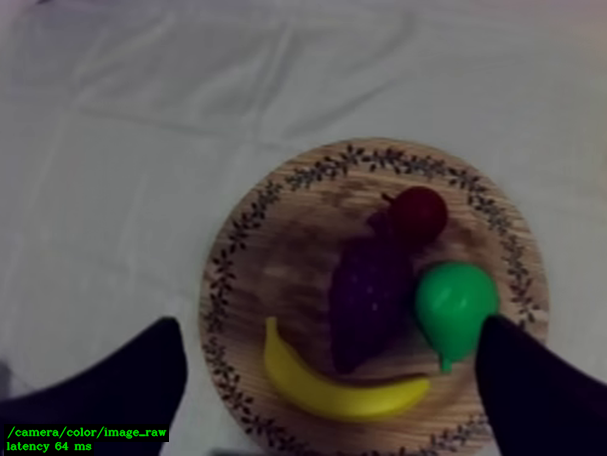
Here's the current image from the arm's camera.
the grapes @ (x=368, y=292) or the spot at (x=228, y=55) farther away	The spot at (x=228, y=55)
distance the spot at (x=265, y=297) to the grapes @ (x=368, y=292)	10.5cm
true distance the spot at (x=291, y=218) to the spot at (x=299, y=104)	11.7cm
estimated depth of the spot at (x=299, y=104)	45.5cm
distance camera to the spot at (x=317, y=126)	44.5cm
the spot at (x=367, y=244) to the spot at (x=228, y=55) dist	27.2cm
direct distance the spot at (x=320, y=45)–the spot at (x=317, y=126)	9.6cm
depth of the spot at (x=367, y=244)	36.5cm
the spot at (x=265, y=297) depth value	41.4cm
